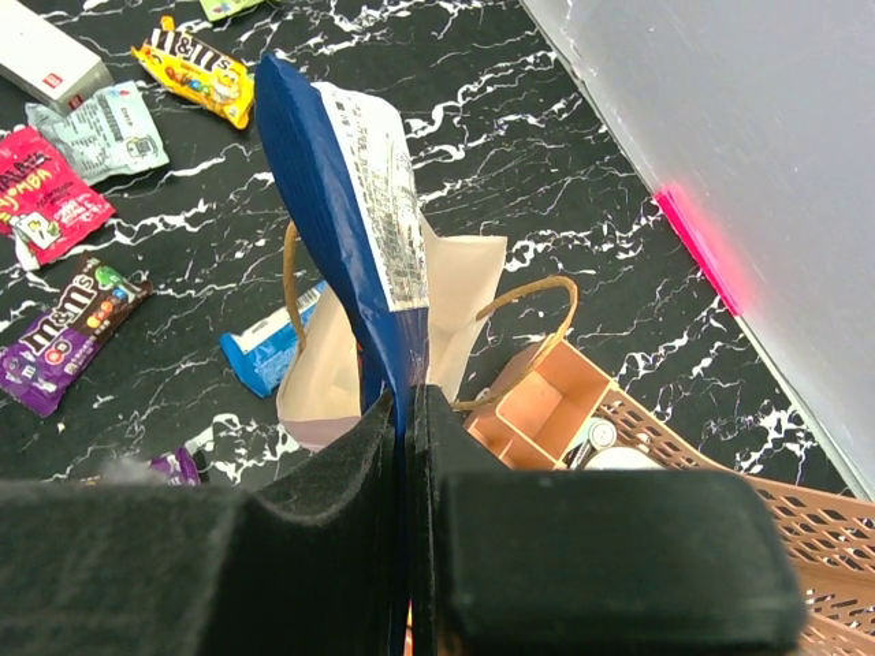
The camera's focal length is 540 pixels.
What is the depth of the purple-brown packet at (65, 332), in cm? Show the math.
True size ≈ 11.8 cm
Opposite edges: (14, 395), (115, 271)
Apparent size = √((115 − 14)² + (395 − 271)²) = 160 px
Distance = focal length × true size / apparent size = 540 × 11.8 / 160 = 39.8 cm
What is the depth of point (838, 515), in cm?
37.9
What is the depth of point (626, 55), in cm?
56.2
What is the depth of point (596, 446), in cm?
47.3
